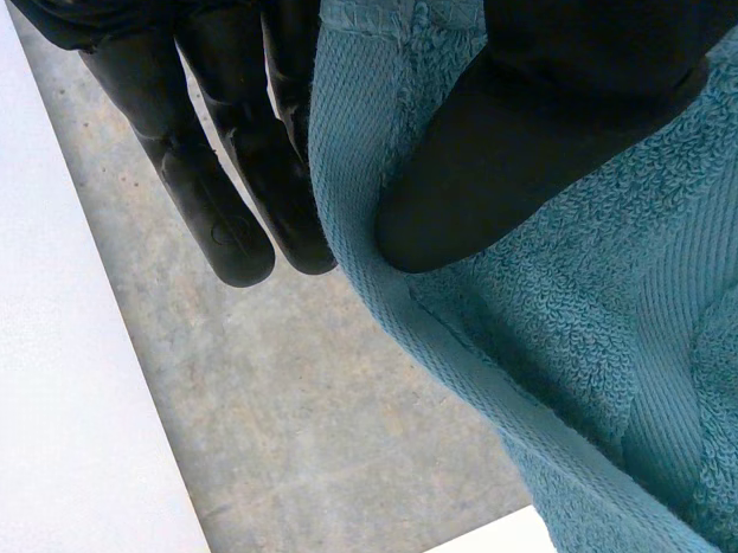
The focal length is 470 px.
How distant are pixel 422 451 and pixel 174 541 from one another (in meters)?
0.285

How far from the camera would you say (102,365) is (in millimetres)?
495

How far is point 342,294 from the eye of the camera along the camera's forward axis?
56.6cm

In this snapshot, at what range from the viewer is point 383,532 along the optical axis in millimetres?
542

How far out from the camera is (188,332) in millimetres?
562

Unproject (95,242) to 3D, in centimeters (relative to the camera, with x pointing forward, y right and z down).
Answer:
(55.6, -33.1, -4.1)

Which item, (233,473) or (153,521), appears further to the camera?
(233,473)

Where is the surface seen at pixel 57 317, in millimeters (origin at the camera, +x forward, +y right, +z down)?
(483, -328, 44)

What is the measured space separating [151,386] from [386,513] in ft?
1.049

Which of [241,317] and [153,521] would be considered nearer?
[153,521]

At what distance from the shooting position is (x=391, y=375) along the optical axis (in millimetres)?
557

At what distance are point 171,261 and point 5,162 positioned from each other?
0.667 feet

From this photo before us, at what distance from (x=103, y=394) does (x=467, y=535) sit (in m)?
0.435

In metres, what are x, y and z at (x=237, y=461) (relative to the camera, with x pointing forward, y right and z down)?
(0.549, -0.157, 0.220)

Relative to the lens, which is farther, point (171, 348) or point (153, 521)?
point (171, 348)

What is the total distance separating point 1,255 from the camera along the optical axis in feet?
1.549

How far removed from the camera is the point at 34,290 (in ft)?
1.571

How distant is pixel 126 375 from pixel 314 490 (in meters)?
0.254

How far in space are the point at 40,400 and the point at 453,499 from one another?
0.452 meters

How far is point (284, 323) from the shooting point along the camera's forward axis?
563 millimetres

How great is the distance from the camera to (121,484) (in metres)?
0.463
